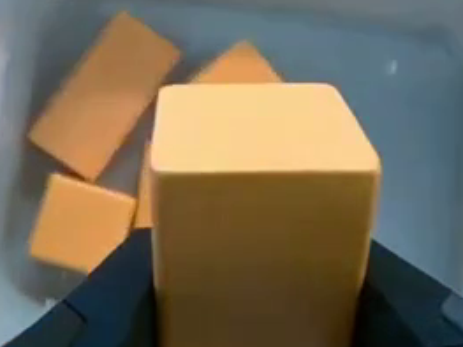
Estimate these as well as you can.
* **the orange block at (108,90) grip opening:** 0.030 meters.
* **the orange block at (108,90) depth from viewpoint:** 0.221 meters.
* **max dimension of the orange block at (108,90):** 0.061 meters.
